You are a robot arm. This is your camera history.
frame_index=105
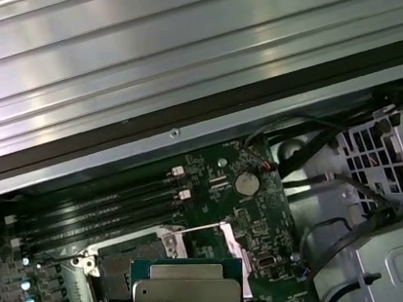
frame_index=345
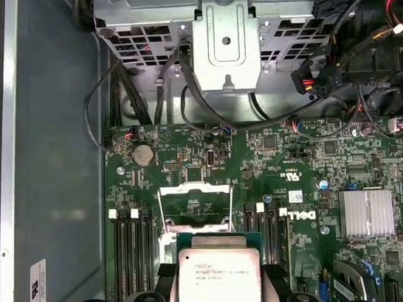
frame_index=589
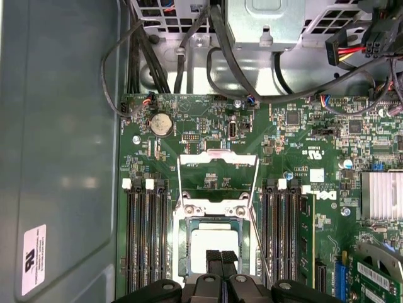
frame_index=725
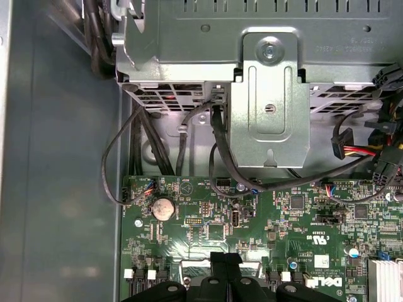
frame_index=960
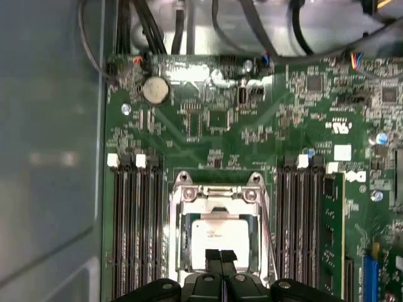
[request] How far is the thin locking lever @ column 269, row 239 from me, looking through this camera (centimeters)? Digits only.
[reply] 18.9
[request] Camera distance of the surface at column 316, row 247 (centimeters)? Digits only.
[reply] 18.6
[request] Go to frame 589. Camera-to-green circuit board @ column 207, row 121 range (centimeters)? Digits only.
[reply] 23.5
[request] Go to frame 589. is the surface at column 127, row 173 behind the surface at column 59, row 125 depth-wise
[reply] Yes.
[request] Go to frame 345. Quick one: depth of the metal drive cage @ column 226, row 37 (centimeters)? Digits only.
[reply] 21.1
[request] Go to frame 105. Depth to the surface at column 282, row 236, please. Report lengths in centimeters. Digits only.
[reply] 34.0
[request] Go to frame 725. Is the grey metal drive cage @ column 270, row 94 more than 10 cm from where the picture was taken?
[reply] Yes.
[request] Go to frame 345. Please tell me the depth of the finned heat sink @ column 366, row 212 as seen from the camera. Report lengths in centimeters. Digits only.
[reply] 26.9
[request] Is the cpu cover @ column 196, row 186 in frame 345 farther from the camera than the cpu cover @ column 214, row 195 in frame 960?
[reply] Yes.
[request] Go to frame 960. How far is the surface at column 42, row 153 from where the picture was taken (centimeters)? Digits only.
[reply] 12.6
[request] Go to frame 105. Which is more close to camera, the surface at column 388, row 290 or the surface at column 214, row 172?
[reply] surface at column 388, row 290
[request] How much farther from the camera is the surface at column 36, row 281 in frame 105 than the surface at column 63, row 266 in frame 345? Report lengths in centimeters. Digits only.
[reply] 11.3
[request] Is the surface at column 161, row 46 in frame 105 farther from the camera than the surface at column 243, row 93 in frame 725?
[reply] Yes.
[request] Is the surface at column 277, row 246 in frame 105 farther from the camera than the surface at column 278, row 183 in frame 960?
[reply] Yes.
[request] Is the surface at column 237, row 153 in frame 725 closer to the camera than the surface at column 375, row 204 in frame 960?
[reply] Yes.
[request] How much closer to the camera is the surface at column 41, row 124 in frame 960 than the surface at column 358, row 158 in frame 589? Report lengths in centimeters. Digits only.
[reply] 10.4
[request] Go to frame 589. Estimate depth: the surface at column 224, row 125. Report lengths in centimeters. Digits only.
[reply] 23.4
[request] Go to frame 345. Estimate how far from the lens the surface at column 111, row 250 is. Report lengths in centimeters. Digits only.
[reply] 27.9
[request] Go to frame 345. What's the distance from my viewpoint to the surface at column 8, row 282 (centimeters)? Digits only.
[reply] 13.4
